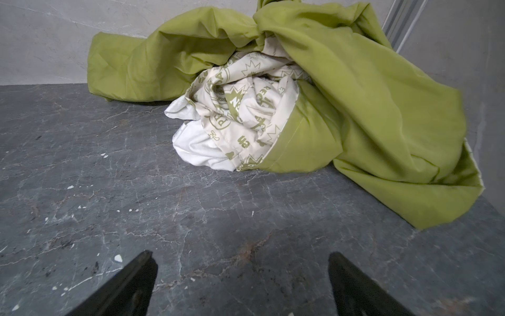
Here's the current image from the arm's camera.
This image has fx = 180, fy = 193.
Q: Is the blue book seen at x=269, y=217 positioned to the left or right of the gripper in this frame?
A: Not in this picture.
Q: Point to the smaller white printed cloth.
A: x=246, y=114
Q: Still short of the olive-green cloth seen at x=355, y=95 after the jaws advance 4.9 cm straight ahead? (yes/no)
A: Yes.
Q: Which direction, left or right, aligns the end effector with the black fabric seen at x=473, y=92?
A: Can't see any black fabric.
